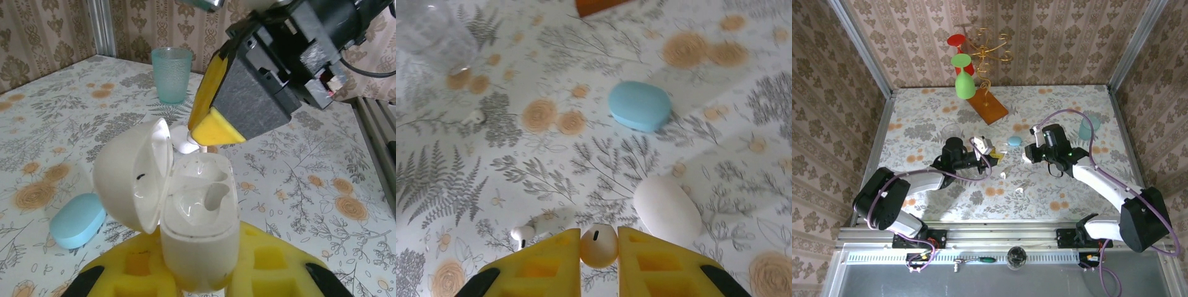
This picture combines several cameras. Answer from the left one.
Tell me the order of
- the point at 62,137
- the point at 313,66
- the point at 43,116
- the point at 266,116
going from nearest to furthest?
the point at 313,66
the point at 266,116
the point at 62,137
the point at 43,116

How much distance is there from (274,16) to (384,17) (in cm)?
53.5

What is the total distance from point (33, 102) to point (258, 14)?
0.475 metres

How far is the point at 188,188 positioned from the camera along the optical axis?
69mm

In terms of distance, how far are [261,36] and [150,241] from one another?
0.427 feet

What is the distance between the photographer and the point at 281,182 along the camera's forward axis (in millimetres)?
341

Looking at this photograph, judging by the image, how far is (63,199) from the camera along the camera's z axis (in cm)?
29.2

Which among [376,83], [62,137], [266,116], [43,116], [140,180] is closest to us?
[140,180]

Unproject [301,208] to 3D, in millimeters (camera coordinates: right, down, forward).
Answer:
(130, 76, 307)

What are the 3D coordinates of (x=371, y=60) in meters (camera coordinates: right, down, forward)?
(0.396, -0.204, 0.552)

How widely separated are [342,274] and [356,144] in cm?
27.0

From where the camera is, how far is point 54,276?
221 millimetres

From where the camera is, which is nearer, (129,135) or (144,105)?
(129,135)

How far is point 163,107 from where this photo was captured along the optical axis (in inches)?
19.24

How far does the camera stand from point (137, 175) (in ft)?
0.203

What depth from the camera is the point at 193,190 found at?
69 millimetres

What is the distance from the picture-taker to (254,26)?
5.74 inches

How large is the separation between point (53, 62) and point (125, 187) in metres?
0.684

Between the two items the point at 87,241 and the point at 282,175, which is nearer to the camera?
the point at 87,241

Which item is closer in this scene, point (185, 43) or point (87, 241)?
point (87, 241)

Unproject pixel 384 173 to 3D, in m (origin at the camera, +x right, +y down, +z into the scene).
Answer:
(0.288, 0.038, 0.373)

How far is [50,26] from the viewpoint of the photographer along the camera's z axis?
56.9 centimetres
